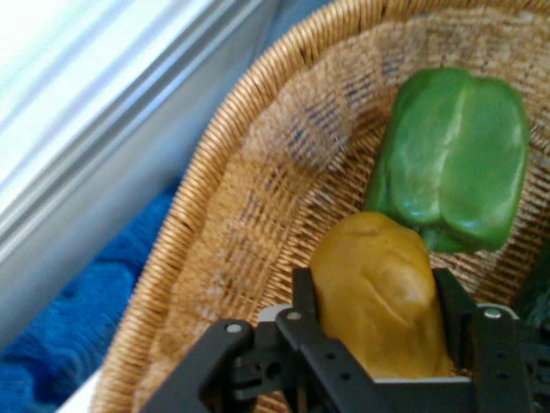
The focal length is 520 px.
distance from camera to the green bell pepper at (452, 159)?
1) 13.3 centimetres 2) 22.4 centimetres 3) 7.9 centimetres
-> 2
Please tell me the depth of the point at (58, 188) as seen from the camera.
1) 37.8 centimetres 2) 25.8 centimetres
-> 1
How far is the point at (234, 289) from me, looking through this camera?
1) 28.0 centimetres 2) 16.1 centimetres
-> 1
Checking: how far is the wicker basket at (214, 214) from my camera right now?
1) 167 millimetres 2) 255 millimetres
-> 2
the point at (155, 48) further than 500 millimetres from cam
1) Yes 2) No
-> 2
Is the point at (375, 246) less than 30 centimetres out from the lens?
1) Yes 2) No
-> 1
